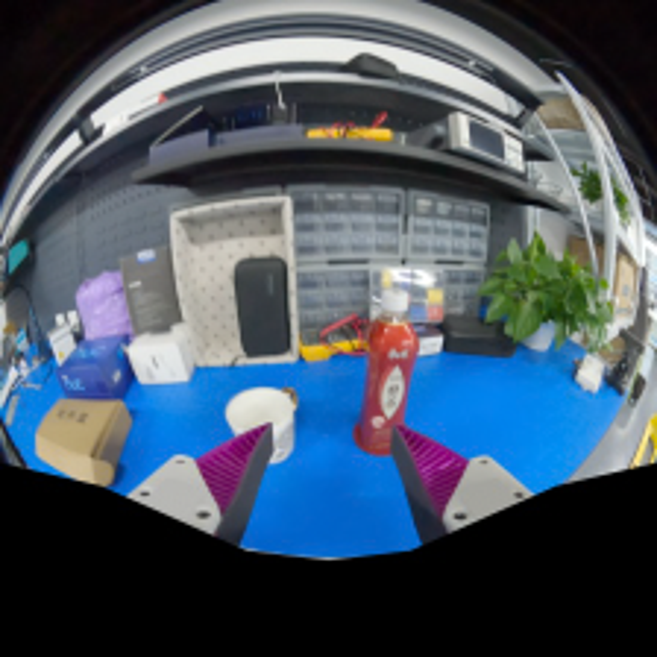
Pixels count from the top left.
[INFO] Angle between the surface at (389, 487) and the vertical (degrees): 90
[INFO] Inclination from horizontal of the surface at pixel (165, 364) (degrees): 88
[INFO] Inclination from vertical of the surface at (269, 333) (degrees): 1
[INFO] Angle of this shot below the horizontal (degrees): 24
